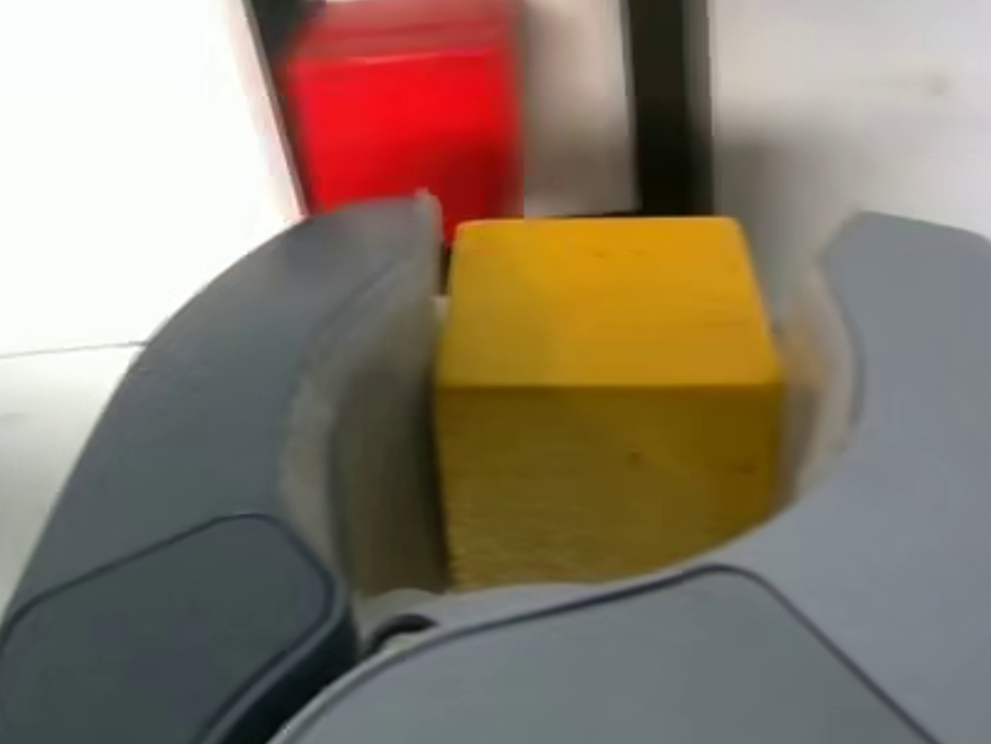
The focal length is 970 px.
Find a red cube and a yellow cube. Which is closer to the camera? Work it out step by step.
Red cube: pixel (404, 82), depth ≈ 17.3 cm
Yellow cube: pixel (606, 374), depth ≈ 11.2 cm
Depths: 11.2 < 17.3
Answer: yellow cube
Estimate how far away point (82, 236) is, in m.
0.243
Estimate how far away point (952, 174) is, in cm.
21.8
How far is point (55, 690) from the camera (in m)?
0.065
